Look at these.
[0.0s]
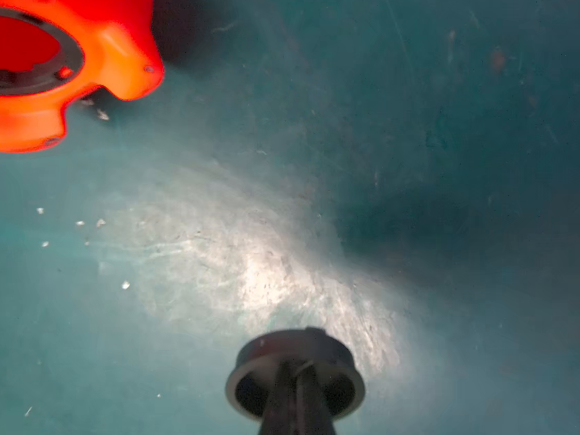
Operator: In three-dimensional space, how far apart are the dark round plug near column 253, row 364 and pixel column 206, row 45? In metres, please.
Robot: ~0.126 m.
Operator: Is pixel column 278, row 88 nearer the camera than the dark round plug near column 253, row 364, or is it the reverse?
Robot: The dark round plug near column 253, row 364.
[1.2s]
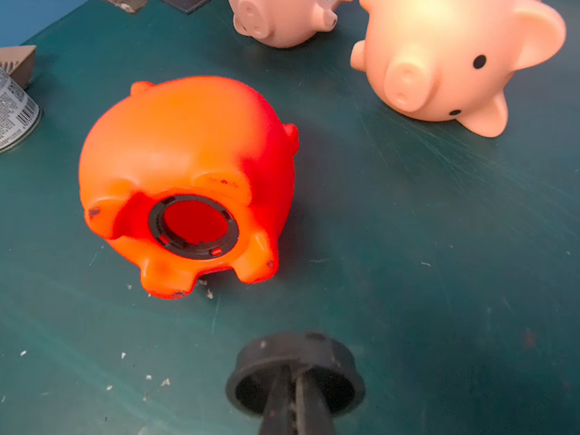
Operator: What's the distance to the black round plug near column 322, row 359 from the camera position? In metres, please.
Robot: ~0.090 m.
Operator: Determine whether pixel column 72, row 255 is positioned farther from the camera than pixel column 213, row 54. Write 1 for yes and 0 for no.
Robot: 0
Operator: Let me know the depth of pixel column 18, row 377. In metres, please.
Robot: ~0.220 m.
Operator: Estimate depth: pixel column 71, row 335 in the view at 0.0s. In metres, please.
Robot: ~0.187 m.
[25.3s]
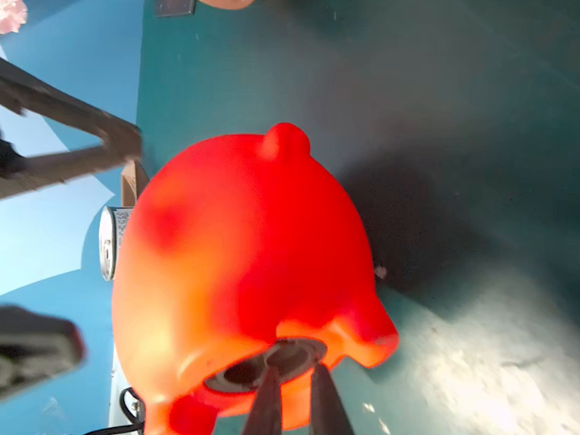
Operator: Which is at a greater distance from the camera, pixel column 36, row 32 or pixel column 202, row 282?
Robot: Pixel column 36, row 32.
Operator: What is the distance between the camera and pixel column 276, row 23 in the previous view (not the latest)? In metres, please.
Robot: ~0.303 m.
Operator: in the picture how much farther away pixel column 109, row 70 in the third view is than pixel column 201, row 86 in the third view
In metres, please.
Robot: ~0.209 m.
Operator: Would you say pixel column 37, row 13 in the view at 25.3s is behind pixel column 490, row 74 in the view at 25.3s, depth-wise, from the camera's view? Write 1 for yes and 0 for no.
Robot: 1
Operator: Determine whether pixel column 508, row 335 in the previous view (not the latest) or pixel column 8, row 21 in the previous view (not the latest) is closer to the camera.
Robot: Pixel column 508, row 335 in the previous view (not the latest).
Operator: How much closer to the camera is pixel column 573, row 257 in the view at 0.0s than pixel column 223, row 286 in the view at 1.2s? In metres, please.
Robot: 0.081 m.
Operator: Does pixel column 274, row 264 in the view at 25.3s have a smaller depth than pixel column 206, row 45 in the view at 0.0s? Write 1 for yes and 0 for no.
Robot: 1
